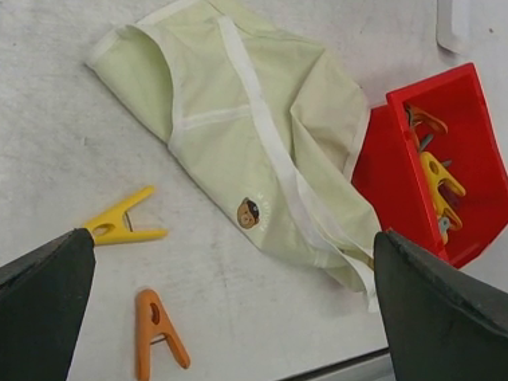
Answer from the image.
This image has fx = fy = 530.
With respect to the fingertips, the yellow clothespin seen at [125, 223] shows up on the left side of the frame.
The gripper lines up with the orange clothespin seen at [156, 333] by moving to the left.
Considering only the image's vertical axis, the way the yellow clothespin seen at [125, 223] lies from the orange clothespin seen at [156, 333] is up.
